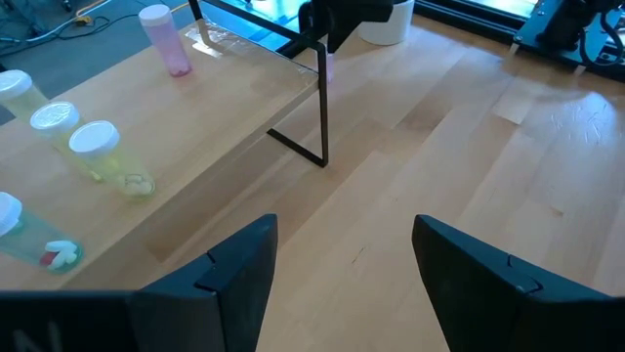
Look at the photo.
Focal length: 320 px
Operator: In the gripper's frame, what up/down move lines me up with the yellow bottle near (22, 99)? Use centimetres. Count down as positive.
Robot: -3.1
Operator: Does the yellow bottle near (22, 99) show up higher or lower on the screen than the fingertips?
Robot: Higher.
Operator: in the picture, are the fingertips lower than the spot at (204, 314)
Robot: No.
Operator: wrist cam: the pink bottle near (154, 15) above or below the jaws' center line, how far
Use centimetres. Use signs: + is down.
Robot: -9.8
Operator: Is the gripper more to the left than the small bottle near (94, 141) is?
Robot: No.
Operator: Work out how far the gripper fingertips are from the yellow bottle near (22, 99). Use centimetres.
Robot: 27.6
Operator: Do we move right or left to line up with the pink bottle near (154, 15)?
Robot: left
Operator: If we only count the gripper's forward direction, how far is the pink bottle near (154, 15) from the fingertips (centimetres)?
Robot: 21.7
